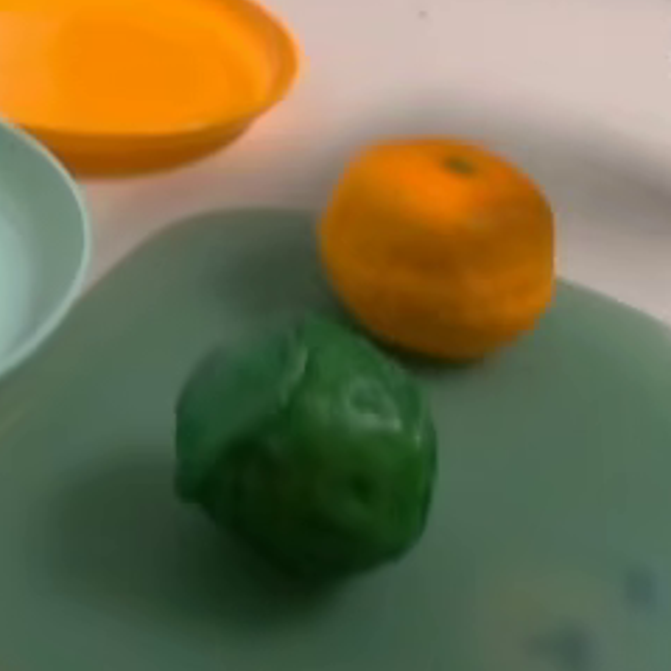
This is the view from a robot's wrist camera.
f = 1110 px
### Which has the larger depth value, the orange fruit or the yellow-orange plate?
The yellow-orange plate

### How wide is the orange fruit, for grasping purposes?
~0.068 meters

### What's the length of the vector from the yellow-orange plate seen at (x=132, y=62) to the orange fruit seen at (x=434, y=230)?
~0.222 meters

